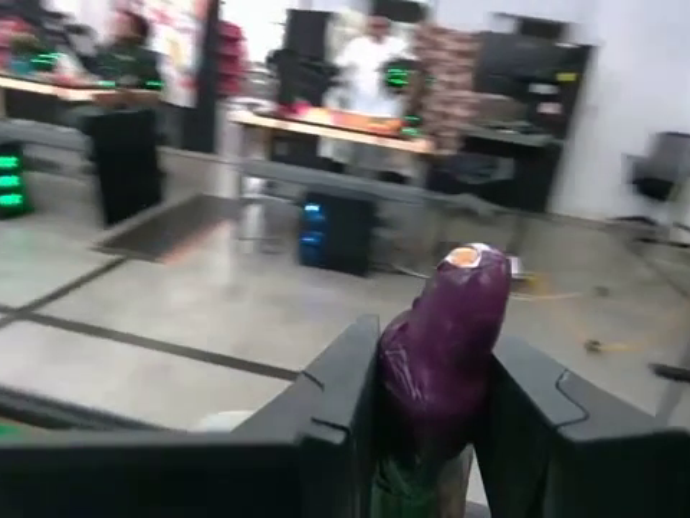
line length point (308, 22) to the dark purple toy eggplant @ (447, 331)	2.94 metres.
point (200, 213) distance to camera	3.55 metres.
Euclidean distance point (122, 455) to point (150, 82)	3.90 metres.
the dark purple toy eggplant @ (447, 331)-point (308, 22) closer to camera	The dark purple toy eggplant @ (447, 331).
